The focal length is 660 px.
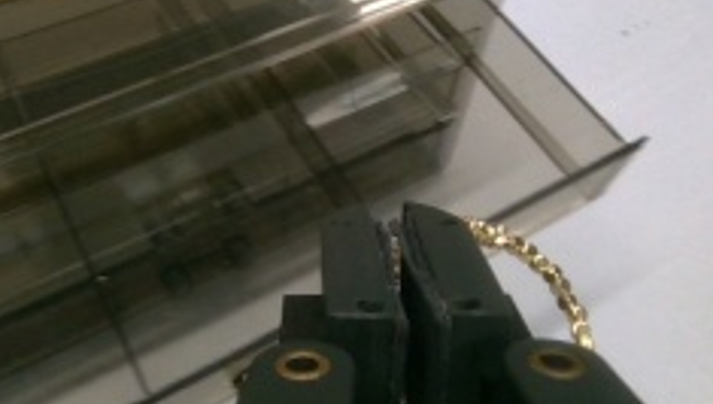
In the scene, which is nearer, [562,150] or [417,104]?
[562,150]

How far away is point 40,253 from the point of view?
19.3cm

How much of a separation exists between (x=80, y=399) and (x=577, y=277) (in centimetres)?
20.0

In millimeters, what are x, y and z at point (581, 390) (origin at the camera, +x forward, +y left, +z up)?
(69, -23, -20)

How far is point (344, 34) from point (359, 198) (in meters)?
0.094

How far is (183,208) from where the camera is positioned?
0.216 metres

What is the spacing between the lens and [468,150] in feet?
1.017

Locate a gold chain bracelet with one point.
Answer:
[535,271]

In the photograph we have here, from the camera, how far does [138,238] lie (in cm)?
21.3

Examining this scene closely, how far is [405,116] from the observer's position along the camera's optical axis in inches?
9.79

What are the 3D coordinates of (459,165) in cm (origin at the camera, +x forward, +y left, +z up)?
(30.4, -4.6, 1.6)

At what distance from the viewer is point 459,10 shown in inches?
8.94

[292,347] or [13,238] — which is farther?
[13,238]

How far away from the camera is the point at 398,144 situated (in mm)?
262

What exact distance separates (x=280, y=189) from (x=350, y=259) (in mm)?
147

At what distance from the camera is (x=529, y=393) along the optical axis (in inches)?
2.68

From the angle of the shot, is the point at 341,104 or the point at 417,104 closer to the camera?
the point at 341,104

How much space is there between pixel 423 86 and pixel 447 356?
17.1 centimetres
